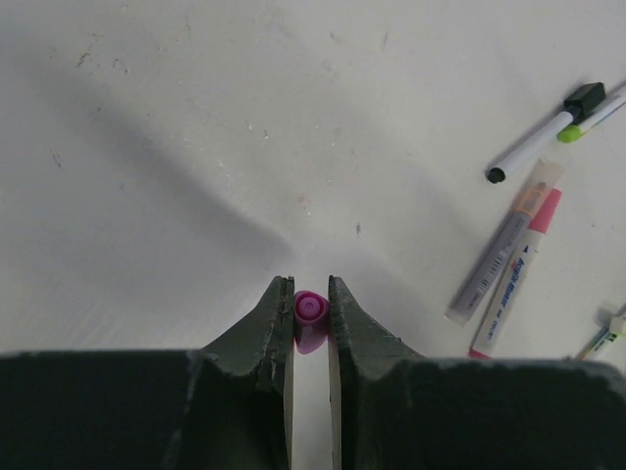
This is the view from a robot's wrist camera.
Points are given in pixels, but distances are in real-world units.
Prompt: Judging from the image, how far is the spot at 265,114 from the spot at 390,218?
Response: The real-world distance between the spot at 265,114 and the spot at 390,218 is approximately 8 cm.

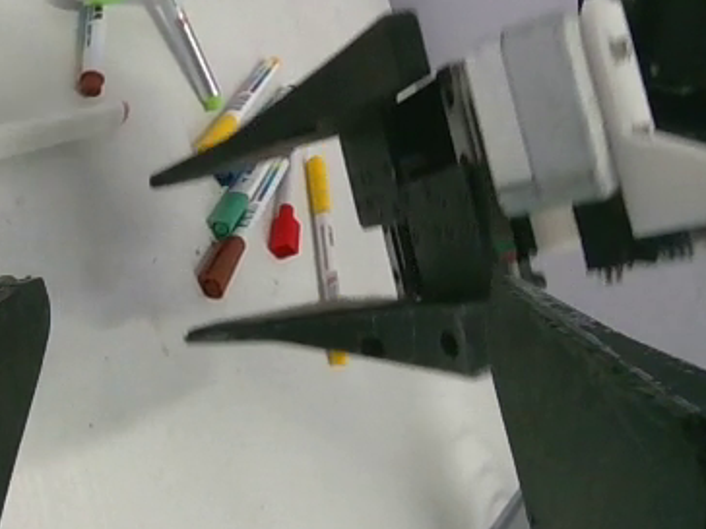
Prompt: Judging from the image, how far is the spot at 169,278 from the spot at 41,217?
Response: The real-world distance between the spot at 169,278 and the spot at 41,217 is approximately 8 cm.

